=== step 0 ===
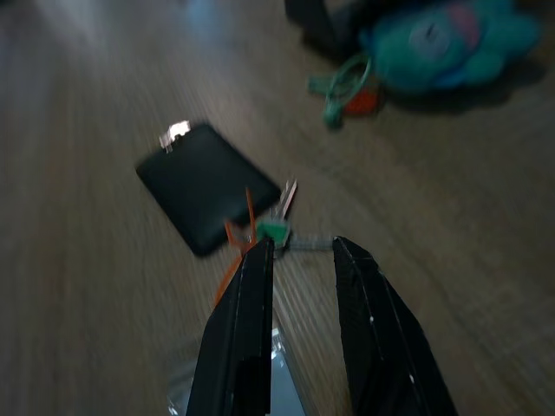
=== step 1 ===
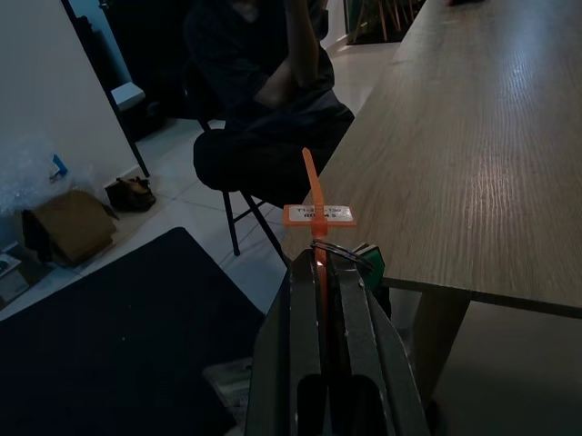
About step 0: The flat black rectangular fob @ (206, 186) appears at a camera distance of 9.2 in.
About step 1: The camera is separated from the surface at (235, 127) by 38.3 in.
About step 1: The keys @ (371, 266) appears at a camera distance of 4.1 in.
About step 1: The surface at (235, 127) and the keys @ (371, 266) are 36.4 in apart.
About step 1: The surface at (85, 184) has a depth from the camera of 54.5 in.
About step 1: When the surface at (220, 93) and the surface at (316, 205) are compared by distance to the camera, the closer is the surface at (316, 205).
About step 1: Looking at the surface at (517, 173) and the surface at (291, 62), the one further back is the surface at (291, 62).
